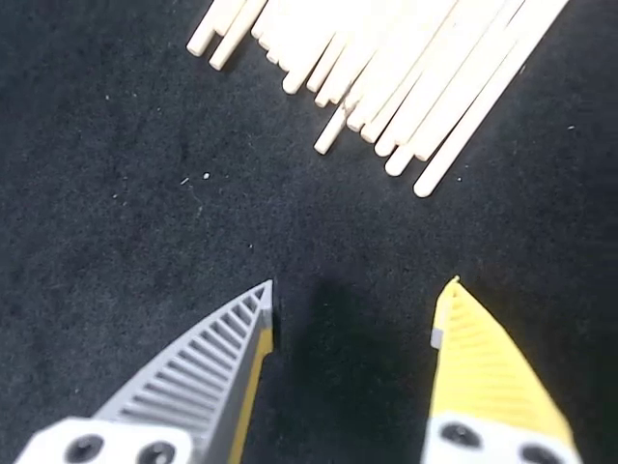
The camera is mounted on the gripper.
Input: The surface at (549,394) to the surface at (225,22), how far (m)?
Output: 0.162
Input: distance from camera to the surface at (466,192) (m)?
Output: 0.144
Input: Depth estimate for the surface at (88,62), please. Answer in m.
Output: 0.167
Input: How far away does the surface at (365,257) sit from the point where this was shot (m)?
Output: 0.144
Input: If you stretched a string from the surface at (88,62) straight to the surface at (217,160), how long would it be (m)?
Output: 0.065
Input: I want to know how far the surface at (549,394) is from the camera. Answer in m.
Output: 0.133
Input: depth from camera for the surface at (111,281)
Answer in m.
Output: 0.152
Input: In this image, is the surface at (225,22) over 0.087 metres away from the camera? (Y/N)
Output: Y
